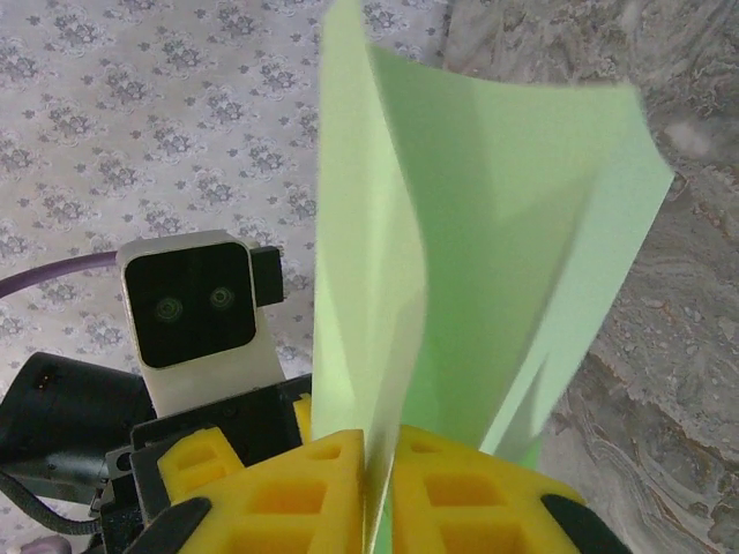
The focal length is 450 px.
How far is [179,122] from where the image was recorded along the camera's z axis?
619 millimetres

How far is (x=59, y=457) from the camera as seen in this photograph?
198 millimetres

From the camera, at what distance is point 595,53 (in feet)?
1.054

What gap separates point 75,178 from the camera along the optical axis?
0.602m

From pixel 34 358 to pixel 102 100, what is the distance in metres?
0.509

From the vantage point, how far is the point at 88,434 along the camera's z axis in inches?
7.97

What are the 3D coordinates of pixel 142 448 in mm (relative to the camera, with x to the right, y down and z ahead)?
(-75, 56, 147)

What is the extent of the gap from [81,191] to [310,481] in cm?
67.6

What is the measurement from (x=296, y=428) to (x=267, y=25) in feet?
2.033

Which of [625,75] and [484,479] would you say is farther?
[625,75]

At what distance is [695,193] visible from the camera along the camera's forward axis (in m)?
0.231

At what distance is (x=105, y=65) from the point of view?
0.588 m

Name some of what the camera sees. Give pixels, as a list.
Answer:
- paper [485,231]

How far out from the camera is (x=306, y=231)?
678 millimetres

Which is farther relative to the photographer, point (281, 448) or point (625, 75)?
point (625, 75)

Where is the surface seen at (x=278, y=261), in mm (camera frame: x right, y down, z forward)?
(-36, -6, 179)

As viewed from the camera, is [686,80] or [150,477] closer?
[150,477]

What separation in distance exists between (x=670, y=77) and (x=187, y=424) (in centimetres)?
30.4
